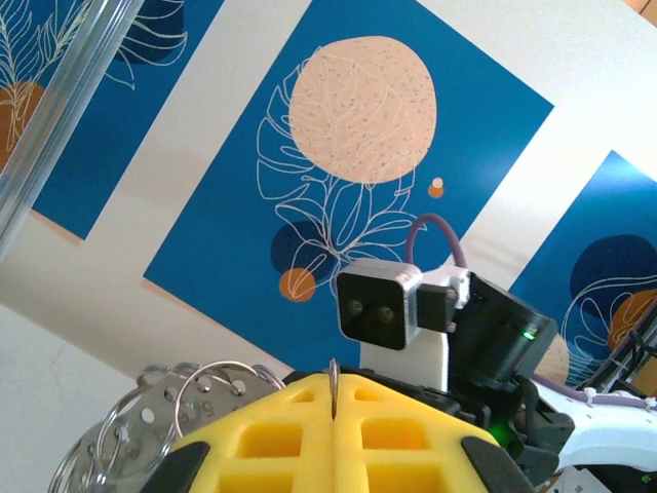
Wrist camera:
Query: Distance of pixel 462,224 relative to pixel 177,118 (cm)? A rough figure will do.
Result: 50
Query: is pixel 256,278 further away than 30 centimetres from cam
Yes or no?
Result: yes
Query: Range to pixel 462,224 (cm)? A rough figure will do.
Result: 68
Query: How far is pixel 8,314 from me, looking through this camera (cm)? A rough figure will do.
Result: 61
